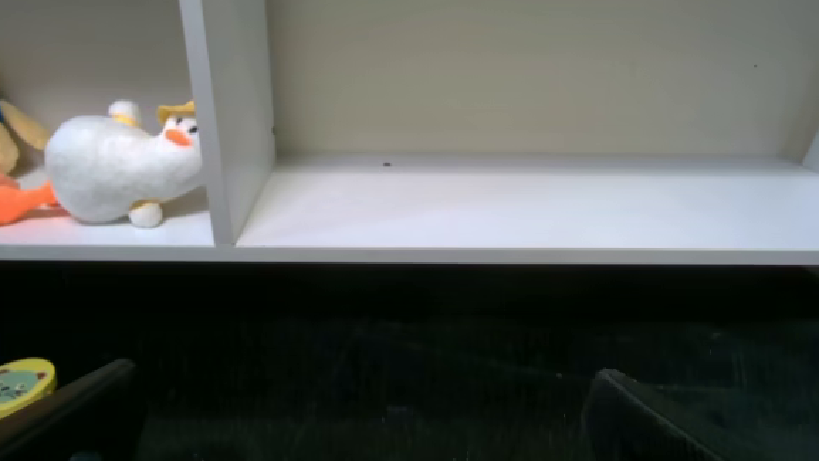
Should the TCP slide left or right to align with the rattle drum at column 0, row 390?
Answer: left
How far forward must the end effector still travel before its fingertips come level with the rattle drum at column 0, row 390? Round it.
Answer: about 13 cm
